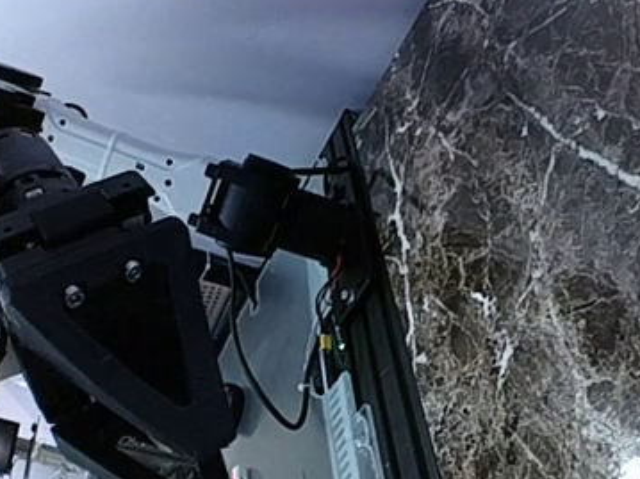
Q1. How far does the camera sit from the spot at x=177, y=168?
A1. 0.527 m

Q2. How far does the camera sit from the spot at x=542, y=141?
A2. 0.362 m

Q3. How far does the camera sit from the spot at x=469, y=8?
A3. 0.520 m

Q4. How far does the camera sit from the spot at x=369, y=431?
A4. 0.450 m

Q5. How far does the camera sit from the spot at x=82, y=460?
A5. 0.200 m

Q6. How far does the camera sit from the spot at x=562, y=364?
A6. 0.290 m

